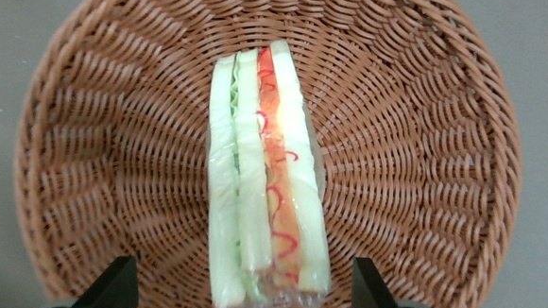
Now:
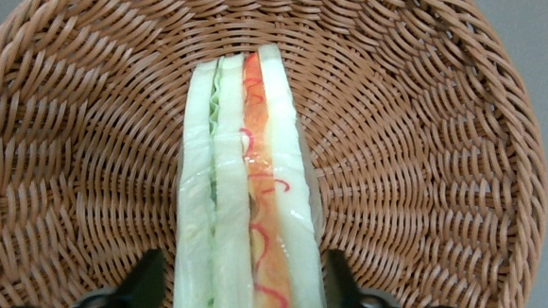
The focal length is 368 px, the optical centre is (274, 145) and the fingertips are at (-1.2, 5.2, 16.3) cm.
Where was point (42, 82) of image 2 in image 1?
[89, 77]
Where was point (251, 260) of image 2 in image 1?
[268, 212]
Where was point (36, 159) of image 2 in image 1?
[84, 142]
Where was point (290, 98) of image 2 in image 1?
[298, 86]
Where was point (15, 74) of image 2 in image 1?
[69, 70]
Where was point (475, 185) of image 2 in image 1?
[461, 159]
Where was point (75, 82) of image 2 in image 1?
[114, 76]
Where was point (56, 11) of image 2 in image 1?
[102, 17]
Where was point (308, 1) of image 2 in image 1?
[312, 1]
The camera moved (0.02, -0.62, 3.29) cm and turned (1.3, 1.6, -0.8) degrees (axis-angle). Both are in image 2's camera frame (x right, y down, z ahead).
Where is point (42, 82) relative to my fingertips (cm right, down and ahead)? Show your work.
In image 1: (89, 77)
Lens distortion: small
Without the rotation = (89, 77) rotated by (-1.3, -1.6, 0.8) degrees = (78, 82)
Shift in x = 78 - 42 = 36 px
Pixels from centre = 78 - 274 = -196 px
Depth = (focal length × move right - pixels from centre × move ahead) / shift = (368 × 0.02 - (-196) × 3.29) / 36 = (7.36 - (-644.84)) / 36 = 652.2 / 36 = 18.1 cm
Right of the camera ≈ -11.6 cm
Down from the camera ≈ -3.1 cm
Offset = (right, down, depth) - fingertips = (-11.6, -3.1, 18.1) - (-1.2, 5.2, 16.3) = (-10.4, -8.3, 1.8) cm
Between the fingers? no
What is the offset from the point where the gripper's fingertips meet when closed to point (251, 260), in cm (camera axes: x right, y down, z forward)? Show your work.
In image 1: (268, 212)
Lens distortion: small
Without the rotation = (268, 212) rotated by (-1.3, -1.6, 0.8) degrees = (257, 221)
Shift in y = 221 - 260 = -39 px
Pixels from centre = 221 - 145 = 76 px
Depth = (focal length × move down - pixels from centre × move ahead) / shift = (368 × (-0.62) - 76 × 3.29) / (-39) = (-228.16 - 250.04) / (-39) = -478.2 / (-39) = 12.3 cm
Right of the camera = (x - centre x) × depth / focal length = (251 - 274) × 12.3 / 368 = -0.8 cm
Down from the camera = (y - centre y) × depth / focal length = (260 - 145) × 12.3 / 368 = 3.8 cm
Offset = (right, down, depth) - fingertips = (-0.8, 3.8, 12.3) - (-1.2, 5.2, 16.3) = (0.4, -1.4, -4.0) cm
Between the fingers? no
